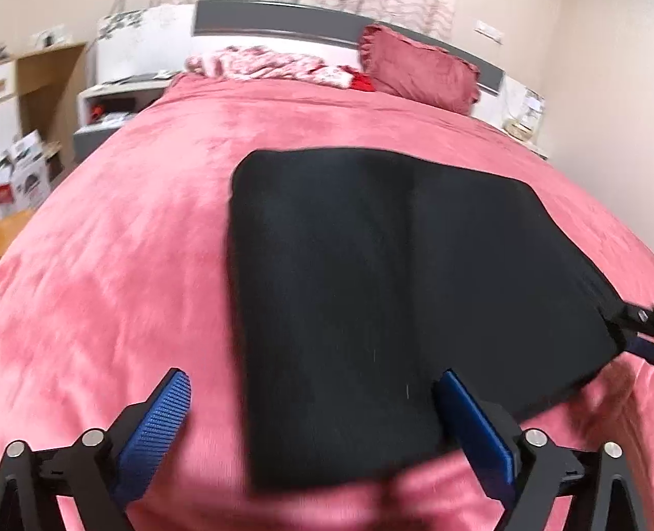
which is nearer, pixel (424, 151) or pixel (318, 16)
pixel (424, 151)
From the camera's point of view, is pixel (126, 453) or pixel (52, 305) farther away?
pixel (52, 305)
Which is more close to camera, pixel (174, 42) or pixel (328, 350)?
pixel (328, 350)
In this picture, how far from the camera is pixel (547, 149) in inches?
67.9
